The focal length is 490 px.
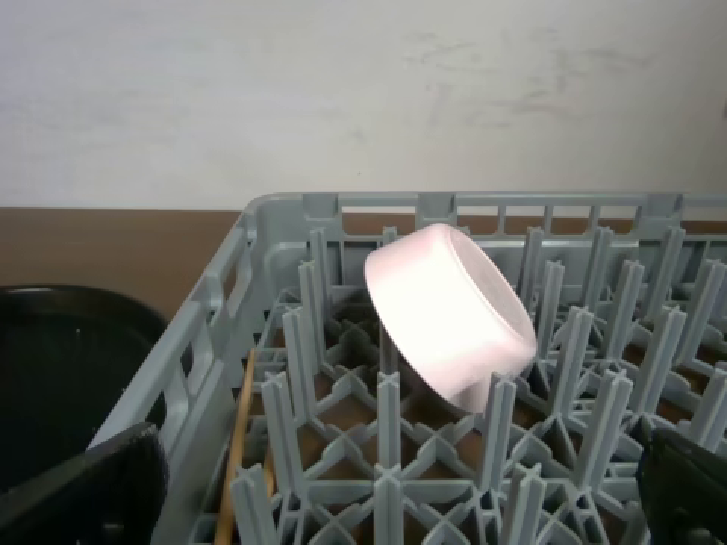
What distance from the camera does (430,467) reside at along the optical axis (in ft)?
0.92

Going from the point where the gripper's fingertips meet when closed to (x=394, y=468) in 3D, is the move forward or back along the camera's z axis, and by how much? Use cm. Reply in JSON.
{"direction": "forward", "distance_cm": 15.9}

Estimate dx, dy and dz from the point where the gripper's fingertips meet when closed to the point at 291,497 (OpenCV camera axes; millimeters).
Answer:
(-44, 84, 167)

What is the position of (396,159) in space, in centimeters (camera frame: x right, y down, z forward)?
(4.1, -13.8, 59.8)

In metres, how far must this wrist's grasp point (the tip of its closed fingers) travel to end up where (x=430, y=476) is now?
0.20

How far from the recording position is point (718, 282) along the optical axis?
1.031 feet

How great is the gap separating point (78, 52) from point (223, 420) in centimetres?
50.2

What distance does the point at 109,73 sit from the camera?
1.916 ft

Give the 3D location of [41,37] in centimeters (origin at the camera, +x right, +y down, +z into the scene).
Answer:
(-36.1, -26.5, 57.2)

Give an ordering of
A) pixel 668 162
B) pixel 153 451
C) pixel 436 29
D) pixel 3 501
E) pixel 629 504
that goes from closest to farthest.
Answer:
pixel 3 501
pixel 153 451
pixel 629 504
pixel 436 29
pixel 668 162

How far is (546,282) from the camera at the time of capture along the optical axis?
332 millimetres

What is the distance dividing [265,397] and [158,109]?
0.49 meters

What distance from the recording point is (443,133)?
57.8cm

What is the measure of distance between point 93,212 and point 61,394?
1.211 ft

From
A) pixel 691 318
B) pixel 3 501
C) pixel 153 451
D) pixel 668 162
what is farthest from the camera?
pixel 668 162

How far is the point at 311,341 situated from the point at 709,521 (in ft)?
0.96

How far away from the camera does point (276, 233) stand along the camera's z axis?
422 mm

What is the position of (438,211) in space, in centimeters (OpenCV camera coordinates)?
(6.4, -5.2, 41.4)

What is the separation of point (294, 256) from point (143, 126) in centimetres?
31.7

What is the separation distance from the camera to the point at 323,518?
250mm

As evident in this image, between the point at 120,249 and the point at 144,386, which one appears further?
the point at 120,249

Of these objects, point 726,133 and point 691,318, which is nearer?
point 691,318

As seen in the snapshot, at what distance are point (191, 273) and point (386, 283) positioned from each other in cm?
30.5

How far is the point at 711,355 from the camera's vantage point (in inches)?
14.21

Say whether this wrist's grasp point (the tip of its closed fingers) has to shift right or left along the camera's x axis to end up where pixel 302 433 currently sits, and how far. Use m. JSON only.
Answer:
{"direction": "left", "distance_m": 0.044}

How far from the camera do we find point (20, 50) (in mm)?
582
